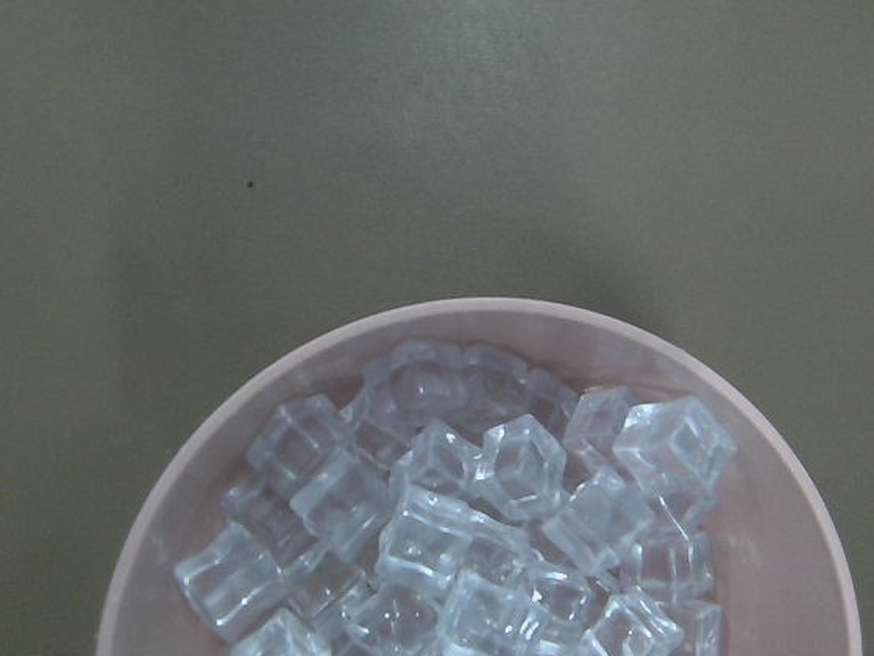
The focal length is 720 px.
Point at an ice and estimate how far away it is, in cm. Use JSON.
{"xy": [230, 581], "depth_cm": 21.7}
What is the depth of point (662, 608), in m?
0.237
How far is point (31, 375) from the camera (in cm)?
27.4
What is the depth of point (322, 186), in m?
0.279
